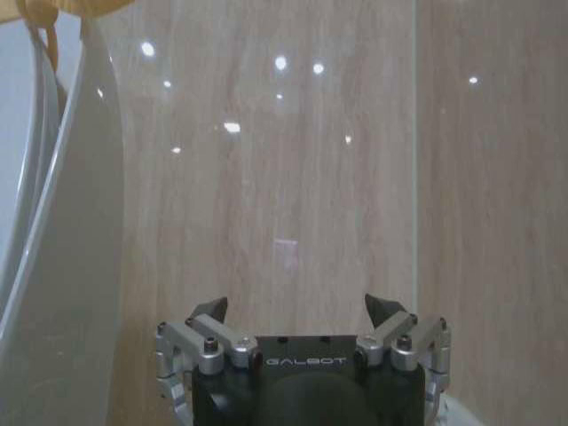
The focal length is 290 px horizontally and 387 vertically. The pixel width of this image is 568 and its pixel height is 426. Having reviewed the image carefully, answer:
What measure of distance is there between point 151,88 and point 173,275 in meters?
0.283

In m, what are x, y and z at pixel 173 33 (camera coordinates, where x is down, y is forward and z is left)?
(-0.288, 0.581, 0.231)

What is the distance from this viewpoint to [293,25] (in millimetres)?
595

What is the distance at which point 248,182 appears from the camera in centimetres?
56.3

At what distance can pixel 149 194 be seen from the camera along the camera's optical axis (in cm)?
53.4

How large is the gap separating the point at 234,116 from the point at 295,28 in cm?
19.1

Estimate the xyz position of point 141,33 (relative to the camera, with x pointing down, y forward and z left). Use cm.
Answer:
(-28.3, 56.9, 29.0)

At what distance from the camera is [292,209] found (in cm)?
56.1

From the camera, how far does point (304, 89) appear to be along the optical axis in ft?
1.924

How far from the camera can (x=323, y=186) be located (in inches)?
22.39

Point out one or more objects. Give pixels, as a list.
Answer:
- strap (53, 13)

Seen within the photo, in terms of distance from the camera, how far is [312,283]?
21.89 inches

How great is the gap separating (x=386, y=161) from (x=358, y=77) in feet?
0.479

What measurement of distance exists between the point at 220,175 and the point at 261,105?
5.37 inches

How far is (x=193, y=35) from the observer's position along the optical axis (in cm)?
58.7
